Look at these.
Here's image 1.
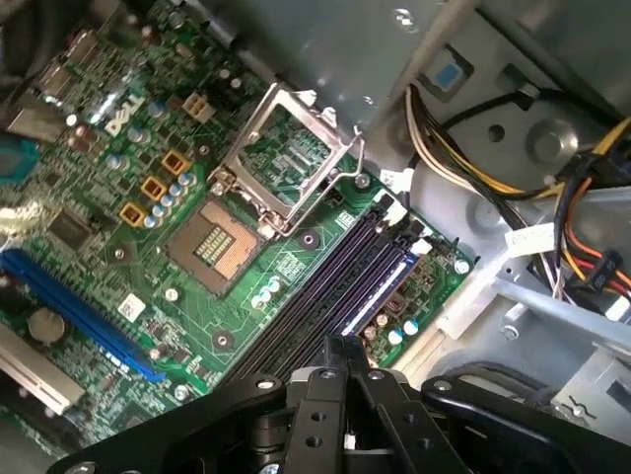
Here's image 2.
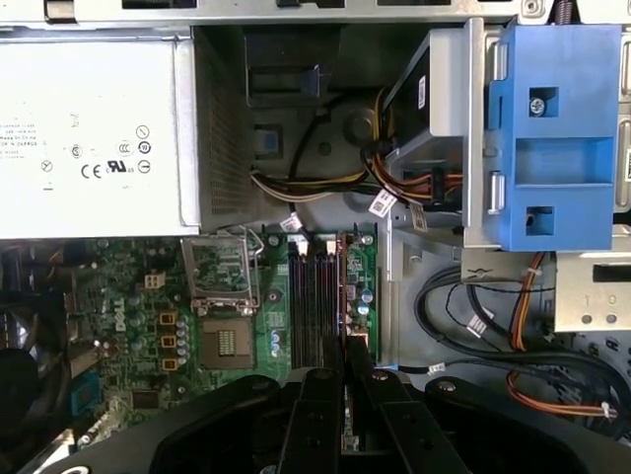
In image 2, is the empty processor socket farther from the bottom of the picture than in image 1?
no
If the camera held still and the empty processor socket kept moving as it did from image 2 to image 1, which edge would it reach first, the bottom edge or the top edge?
the top edge
